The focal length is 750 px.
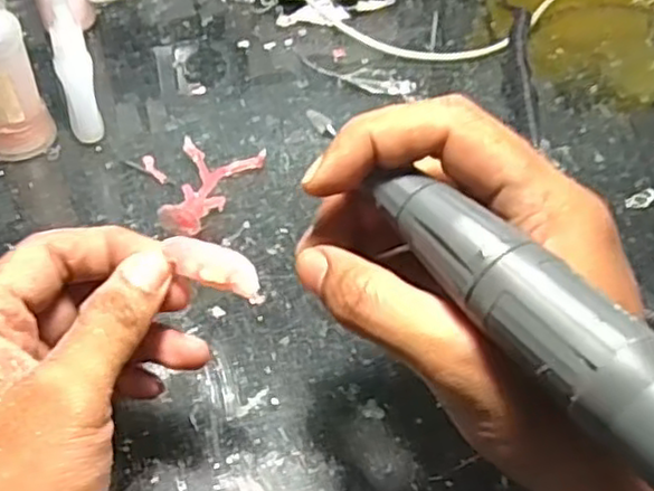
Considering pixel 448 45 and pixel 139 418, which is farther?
pixel 448 45

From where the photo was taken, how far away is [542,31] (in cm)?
52.4

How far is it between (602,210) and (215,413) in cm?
16.5

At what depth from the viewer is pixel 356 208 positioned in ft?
0.862

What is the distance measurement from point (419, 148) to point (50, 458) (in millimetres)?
137

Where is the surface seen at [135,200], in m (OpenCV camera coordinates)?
(-0.104, -0.023, 0.404)

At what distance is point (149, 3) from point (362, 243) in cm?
36.1

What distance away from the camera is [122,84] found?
1.597 ft

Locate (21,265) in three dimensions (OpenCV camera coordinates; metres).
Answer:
(-0.100, 0.006, 0.238)

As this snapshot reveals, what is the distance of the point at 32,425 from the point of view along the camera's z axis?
0.192 meters

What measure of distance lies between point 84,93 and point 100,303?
0.226m

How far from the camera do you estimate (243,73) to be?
1.626 ft

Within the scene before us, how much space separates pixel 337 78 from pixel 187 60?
0.099 meters

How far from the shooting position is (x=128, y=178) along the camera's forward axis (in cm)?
41.6

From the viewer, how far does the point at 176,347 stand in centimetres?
26.0

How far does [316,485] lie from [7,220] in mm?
225

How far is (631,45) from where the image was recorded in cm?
52.3

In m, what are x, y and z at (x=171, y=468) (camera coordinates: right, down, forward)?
(-0.063, 0.089, 0.287)

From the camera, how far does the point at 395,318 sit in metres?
0.226
